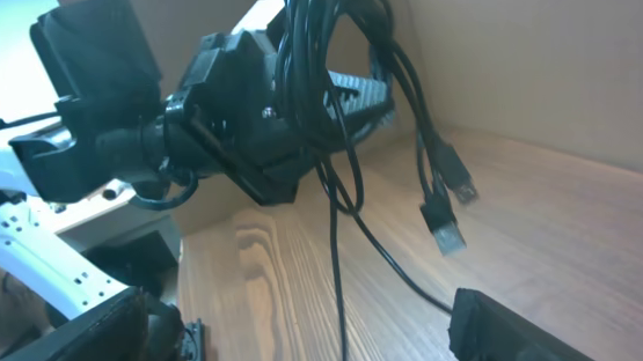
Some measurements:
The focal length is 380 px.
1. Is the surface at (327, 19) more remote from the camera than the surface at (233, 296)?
No
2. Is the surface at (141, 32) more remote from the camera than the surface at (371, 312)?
No
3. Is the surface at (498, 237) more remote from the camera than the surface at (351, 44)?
No
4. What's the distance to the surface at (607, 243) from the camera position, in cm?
About 51.3 cm.
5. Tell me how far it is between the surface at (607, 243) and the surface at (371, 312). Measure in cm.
~32.7 cm
